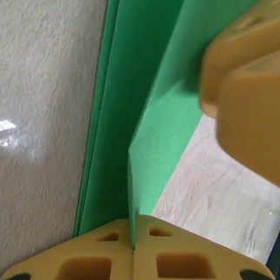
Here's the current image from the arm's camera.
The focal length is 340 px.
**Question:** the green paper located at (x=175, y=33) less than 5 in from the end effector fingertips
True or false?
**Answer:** True.

